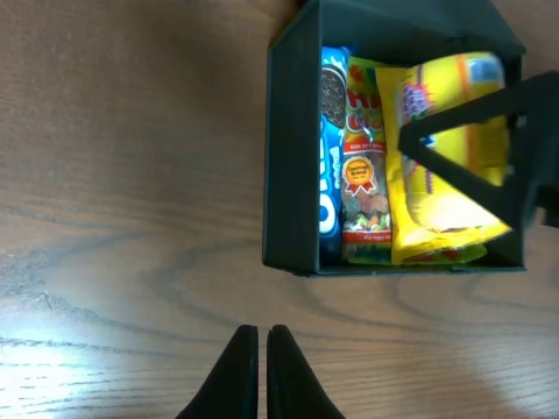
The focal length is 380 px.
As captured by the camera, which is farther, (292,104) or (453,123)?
(292,104)

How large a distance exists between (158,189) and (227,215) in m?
0.056

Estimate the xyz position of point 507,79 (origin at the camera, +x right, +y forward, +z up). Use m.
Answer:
(0.196, 0.334, 0.112)

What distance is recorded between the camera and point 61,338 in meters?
0.244

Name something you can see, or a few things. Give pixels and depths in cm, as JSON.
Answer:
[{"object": "slim red-and-green packet", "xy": [359, 174], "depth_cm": 30.8}]

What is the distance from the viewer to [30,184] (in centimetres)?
24.1

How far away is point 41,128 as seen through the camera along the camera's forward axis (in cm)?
24.5

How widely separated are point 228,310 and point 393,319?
0.159 metres

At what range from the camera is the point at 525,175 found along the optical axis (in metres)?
0.157

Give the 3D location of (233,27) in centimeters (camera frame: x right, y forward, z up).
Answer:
(-3.8, 30.4, 14.8)

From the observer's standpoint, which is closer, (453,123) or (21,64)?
(453,123)

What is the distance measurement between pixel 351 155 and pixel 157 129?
152 mm

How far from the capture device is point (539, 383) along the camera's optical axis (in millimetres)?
432

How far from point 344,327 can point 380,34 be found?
0.240m

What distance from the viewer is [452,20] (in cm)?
29.9

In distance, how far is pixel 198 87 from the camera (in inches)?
11.42

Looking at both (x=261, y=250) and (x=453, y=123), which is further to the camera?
(x=261, y=250)

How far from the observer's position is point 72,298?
248mm
